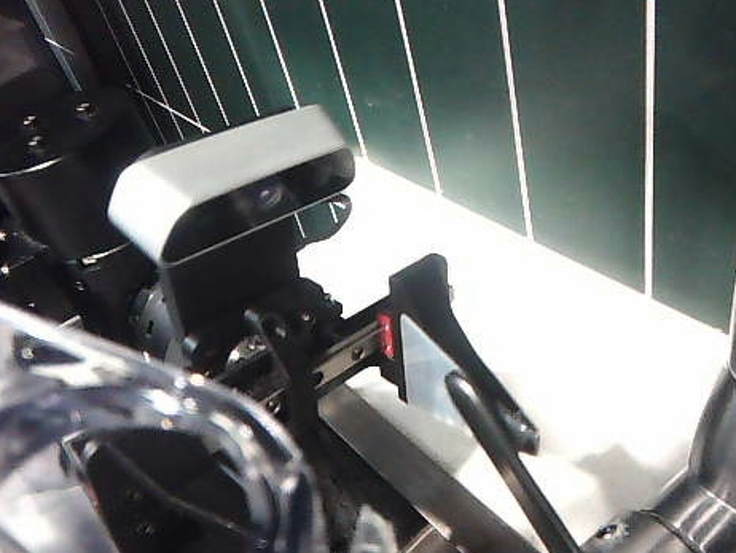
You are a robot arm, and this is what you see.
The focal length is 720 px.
**Question:** What's the camera depth reading for the spot at (303, 389)? I need it in centimetres. Format: JSON
**Answer:** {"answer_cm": 26.8}

**Question:** What's the camera depth reading for the spot at (282, 397)? I need it in centimetres. Format: JSON
**Answer:** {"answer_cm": 26.7}

**Question:** What's the camera depth reading for the mug located at (125, 513)? I need it in centimetres. Format: JSON
**Answer:** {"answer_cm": 16.6}

**Question:** What's the camera depth reading for the spot at (357, 470)? I need it in centimetres. Format: JSON
**Answer:** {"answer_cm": 40.8}

**Question:** What's the camera depth reading for the spot at (174, 123)? I need it in centimetres. Format: JSON
**Answer:** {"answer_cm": 86.2}

**Question:** What's the camera depth reading for the spot at (328, 278)? I need it in centimetres. Format: JSON
**Answer:** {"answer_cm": 52.3}

**Question:** depth check: the spot at (442, 231) beyond the spot at (311, 421)? Format: JSON
**Answer:** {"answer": true}

